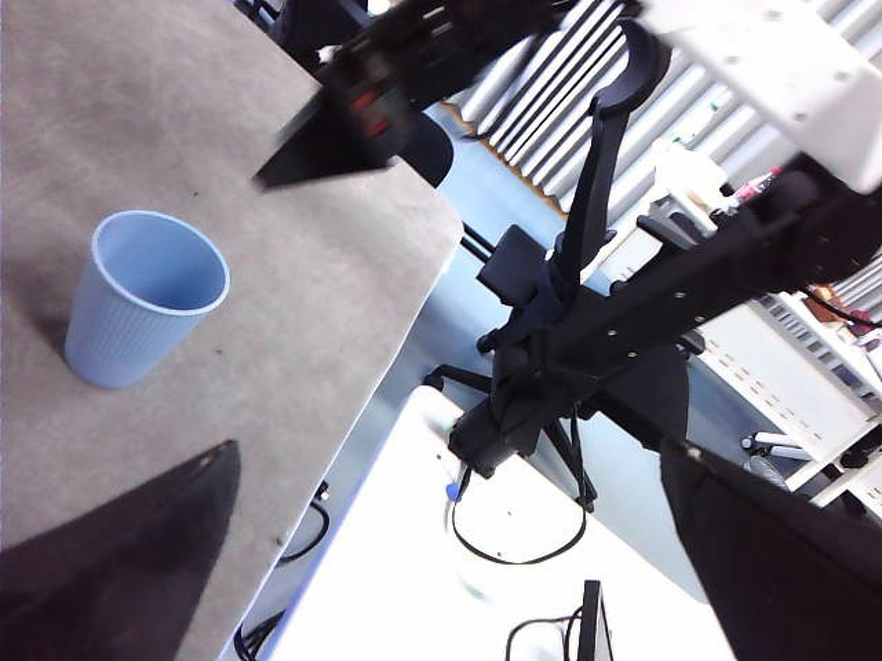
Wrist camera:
[INFO] hand lateral shift for the blue cup (centimeters): 21 left
[INFO] the blue cup forward offset from fingertips along the tool axis (centimeters): 31
